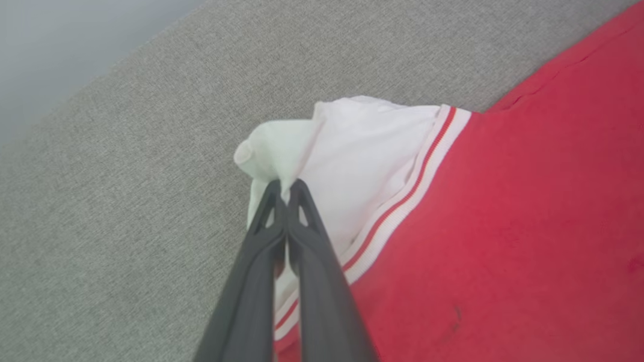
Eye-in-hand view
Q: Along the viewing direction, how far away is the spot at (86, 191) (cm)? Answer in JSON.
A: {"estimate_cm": 18}
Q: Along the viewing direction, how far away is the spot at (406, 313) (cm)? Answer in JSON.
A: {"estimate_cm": 18}
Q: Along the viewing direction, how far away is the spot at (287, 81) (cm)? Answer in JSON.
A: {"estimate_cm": 20}
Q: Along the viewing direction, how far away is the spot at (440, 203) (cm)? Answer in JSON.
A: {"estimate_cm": 20}
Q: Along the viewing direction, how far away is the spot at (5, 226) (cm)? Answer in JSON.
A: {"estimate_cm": 17}
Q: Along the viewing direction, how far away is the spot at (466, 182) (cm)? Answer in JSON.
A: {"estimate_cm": 20}
